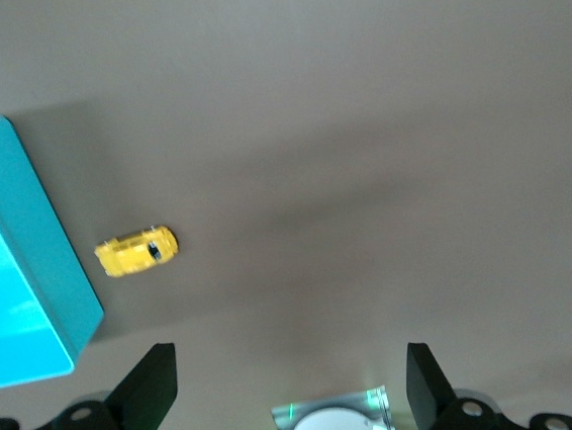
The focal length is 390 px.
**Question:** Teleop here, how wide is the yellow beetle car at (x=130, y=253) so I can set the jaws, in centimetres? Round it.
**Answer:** 5 centimetres

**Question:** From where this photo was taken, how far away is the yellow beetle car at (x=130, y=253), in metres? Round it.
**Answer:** 0.51 metres

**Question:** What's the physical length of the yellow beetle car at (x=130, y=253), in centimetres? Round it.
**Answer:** 10 centimetres

